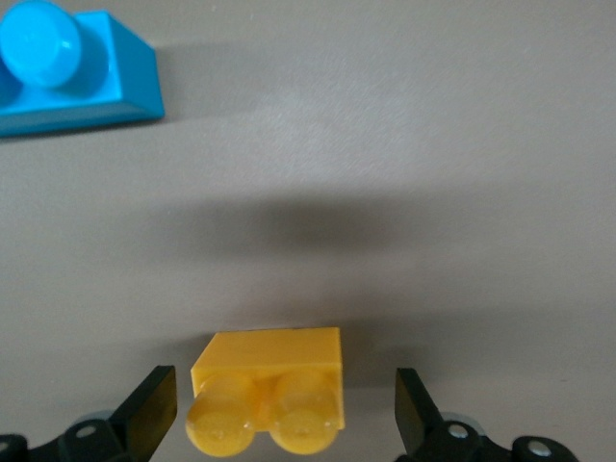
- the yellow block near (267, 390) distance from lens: 15.3 centimeters.
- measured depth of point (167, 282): 18.4 centimeters.
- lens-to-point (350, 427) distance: 19.5 centimeters.
